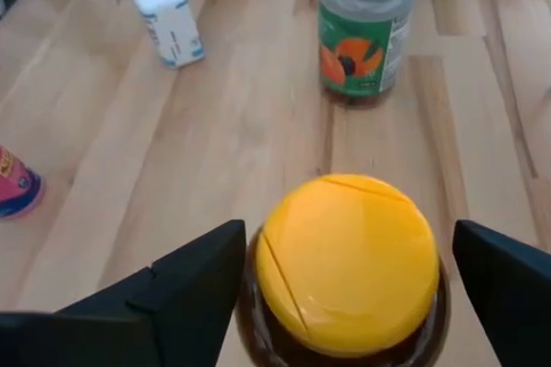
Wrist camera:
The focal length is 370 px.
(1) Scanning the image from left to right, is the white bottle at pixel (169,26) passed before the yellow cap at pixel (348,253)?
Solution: yes
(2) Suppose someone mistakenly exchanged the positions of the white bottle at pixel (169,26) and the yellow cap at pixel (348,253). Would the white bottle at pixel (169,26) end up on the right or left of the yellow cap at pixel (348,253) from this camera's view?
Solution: right
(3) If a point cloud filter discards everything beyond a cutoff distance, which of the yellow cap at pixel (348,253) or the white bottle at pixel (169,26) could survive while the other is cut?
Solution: the yellow cap
